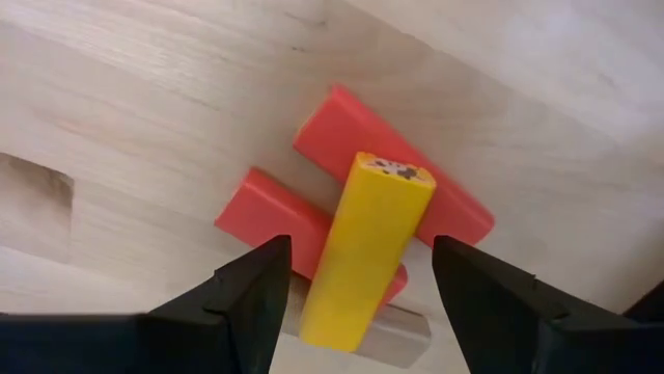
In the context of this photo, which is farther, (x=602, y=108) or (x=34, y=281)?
(x=34, y=281)

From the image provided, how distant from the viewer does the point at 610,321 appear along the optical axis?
5.6 cm

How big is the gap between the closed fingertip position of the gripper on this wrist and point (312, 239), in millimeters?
23

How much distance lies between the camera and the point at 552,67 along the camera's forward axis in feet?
0.355

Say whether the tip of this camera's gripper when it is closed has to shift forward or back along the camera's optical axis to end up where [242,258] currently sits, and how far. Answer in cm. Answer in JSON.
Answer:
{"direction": "back", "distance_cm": 2.6}

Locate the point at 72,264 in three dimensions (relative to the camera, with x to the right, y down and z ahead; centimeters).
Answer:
(-11.8, 3.4, 15.0)

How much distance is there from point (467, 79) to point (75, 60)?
5.14 inches

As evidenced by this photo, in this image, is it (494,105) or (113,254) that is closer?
(494,105)

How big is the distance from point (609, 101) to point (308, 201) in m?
0.111

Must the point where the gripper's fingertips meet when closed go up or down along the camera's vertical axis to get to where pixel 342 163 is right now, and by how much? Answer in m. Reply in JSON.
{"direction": "up", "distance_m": 0.027}

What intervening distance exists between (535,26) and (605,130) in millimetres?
47

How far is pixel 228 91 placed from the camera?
4.50 inches

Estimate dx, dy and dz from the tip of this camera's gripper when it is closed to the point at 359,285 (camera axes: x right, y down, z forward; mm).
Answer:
(-1, 15, 6)

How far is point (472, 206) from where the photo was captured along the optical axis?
121 mm

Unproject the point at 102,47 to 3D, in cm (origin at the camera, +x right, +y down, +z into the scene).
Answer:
(-7.5, -4.6, 10.8)

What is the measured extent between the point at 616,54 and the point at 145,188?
0.565 ft

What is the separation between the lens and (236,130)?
0.120 m

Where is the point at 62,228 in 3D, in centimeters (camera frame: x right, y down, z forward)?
(-11.5, 1.7, 14.1)

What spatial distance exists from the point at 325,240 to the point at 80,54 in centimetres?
10.3

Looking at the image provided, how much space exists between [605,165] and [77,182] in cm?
20.2

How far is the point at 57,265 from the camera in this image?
5.91 inches

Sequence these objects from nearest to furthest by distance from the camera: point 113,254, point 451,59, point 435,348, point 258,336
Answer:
point 258,336 < point 451,59 < point 113,254 < point 435,348

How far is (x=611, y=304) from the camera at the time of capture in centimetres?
15.4

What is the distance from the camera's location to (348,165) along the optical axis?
113mm

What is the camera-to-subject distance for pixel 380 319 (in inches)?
5.98

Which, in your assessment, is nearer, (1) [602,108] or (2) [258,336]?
(2) [258,336]

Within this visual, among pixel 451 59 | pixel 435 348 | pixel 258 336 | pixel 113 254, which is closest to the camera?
pixel 258 336
